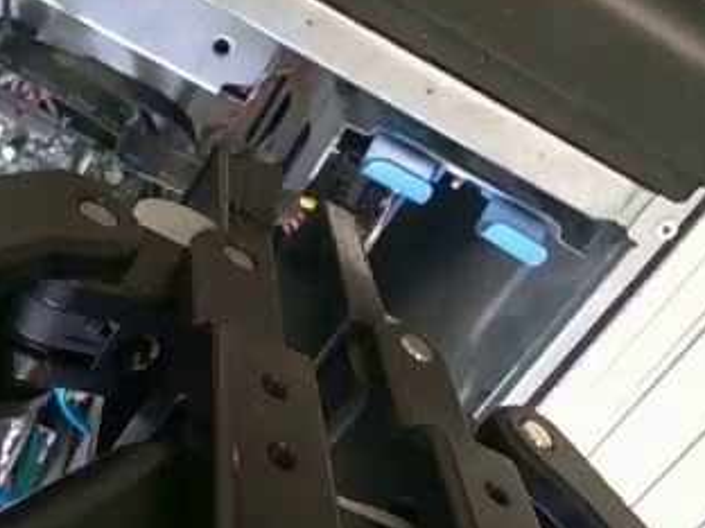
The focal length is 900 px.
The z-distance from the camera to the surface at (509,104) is 18.5 cm.
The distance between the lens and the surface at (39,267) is 10.0 cm.
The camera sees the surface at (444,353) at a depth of 26.8 cm.
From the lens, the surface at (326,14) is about 17.3 cm away.
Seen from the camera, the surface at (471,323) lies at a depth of 26.4 cm.
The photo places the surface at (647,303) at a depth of 41.3 cm.
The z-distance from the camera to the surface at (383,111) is 20.3 cm.
